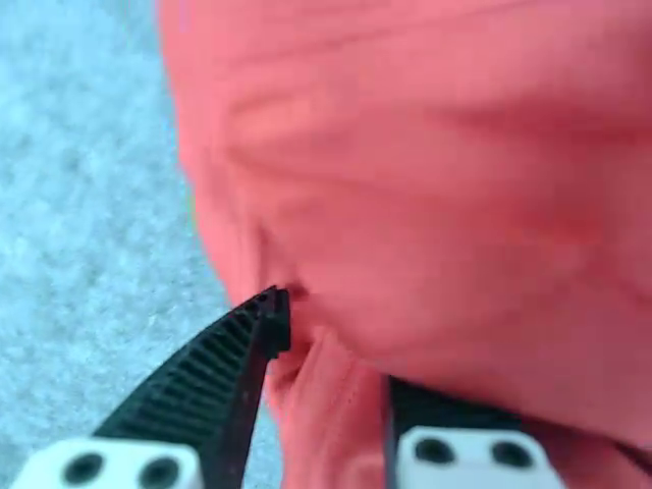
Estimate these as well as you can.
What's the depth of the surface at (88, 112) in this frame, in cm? Approximately 11.7 centimetres.
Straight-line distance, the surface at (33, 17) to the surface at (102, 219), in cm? Approximately 5.3 centimetres.
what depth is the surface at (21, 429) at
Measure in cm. Approximately 18.3 centimetres.
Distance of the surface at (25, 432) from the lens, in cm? Approximately 18.4 centimetres.
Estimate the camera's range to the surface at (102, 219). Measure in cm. Approximately 13.3 centimetres.
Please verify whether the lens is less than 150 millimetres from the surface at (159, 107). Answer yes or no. Yes.
